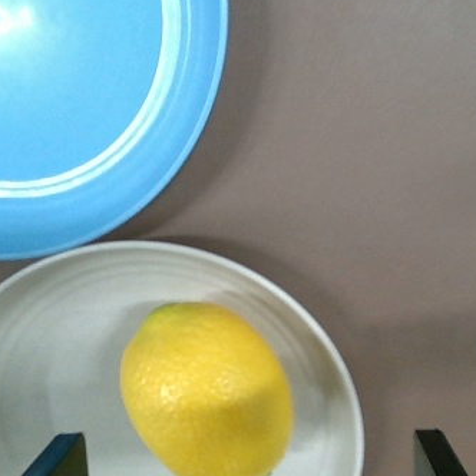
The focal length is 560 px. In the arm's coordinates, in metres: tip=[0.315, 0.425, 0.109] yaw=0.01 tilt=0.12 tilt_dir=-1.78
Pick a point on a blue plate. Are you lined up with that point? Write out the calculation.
Blue plate: at (25, 48)
Spot straight below the gripper: (266, 335)
Error right in the image ≈ -0.098 m
Error up in the image ≈ 0.121 m
Image right, in the arm's axes = (cos(yaw), sin(yaw)) = (cos(0.01), sin(0.01)) = (1.000, 0.010)
Image up, in the arm's axes = (-sin(yaw), cos(yaw)) = (-0.010, 1.000)
Move = error right × image right + error up × image up = -0.098 × (1.000, 0.010) + 0.121 × (-0.010, 1.000) = (-0.099, 0.120) m
Goal = tip + move = (0.315, 0.425) + (-0.099, 0.120) = (0.216, 0.545) m
Length of the move = √((-0.099)² + 0.120²) = 0.156 m
Lined up (within 0.02 m)? 0.156 ≥ 0.02, so no
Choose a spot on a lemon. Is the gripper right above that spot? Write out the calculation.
Lemon: at (204, 382)
Spot straight below the gripper: (266, 335)
Error right in the image ≈ -0.023 m
Error up in the image ≈ -0.008 m
Image right, in the arm's axes = (cos(yaw), sin(yaw)) = (cos(0.01), sin(0.01)) = (1.000, 0.010)
Image up, in the arm's axes = (-sin(yaw), cos(yaw)) = (-0.010, 1.000)
Move = error right × image right + error up × image up = -0.023 × (1.000, 0.010) + (-0.008) × (-0.010, 1.000) = (-0.023, -0.008) m
Goal = tip + move = (0.315, 0.425) + (-0.023, -0.008) = (0.292, 0.417) m
Length of the move = √((-0.023)² + (-0.008)²) = 0.024 m
Lined up (within 0.02 m)? 0.024 ≥ 0.02, so no
